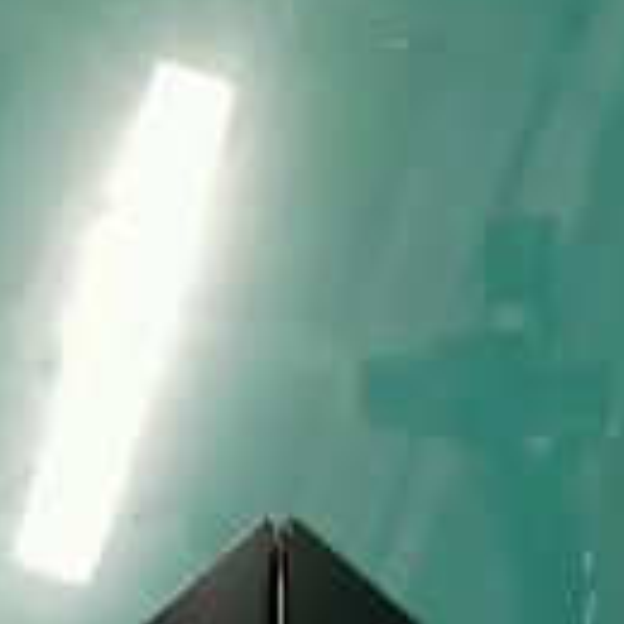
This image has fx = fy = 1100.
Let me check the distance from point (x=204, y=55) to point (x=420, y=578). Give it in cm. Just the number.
18.3

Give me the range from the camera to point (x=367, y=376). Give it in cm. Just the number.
35.6

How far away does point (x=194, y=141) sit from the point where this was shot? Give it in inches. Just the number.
14.2

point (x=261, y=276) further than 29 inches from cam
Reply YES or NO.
NO

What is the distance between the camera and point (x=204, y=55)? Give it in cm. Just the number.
36.0

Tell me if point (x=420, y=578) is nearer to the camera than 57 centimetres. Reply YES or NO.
YES

